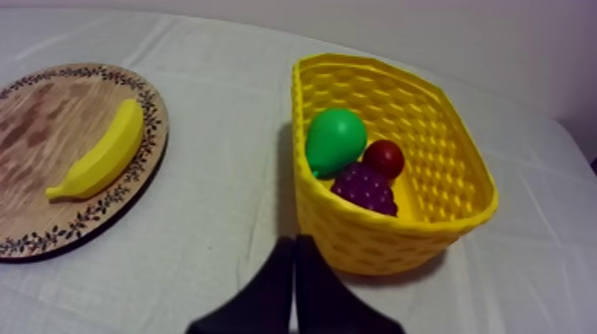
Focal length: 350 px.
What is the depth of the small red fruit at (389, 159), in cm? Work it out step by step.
Actual size ≈ 4.4 cm
Endpoints: (369, 146), (402, 168)
Size in pixels = √((402 - 369)² + (168 - 146)²) = 40 px
Depth = focal length × actual size / size in pixels = 350 × 4.4 / 40 = 38.5 cm
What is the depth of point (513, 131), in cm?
57.2
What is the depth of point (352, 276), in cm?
29.7
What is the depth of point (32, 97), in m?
0.345
